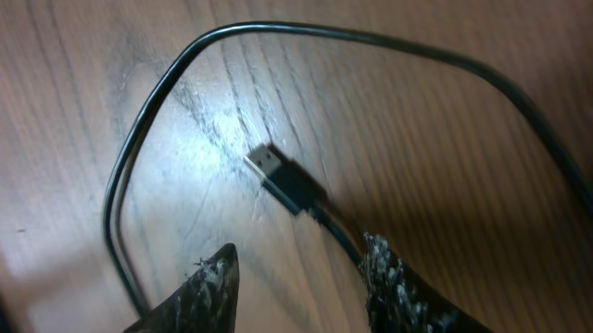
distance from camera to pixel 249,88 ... 5.3 in
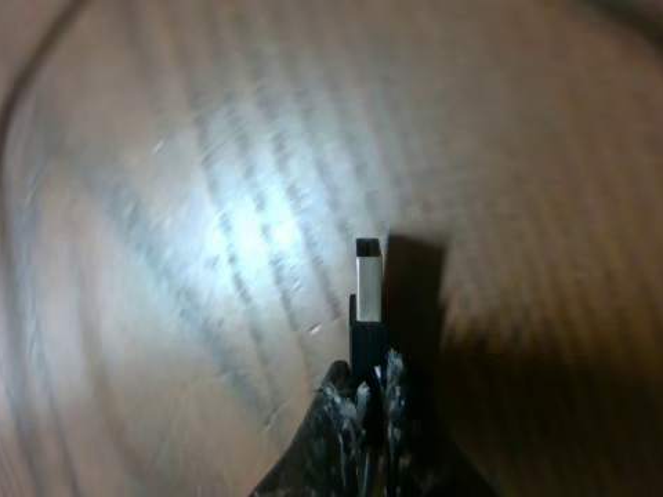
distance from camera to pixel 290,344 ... 4.2 in
